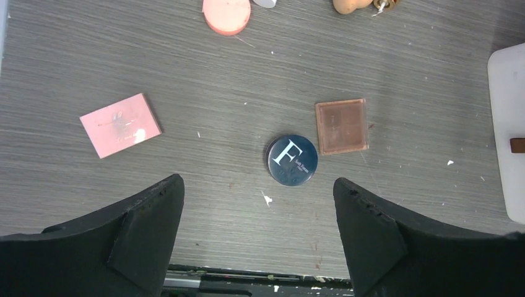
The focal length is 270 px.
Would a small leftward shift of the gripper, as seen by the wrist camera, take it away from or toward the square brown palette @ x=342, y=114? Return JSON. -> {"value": "away from"}
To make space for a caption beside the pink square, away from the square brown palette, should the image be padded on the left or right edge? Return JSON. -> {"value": "left"}
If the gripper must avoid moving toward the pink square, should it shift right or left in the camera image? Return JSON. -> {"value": "right"}
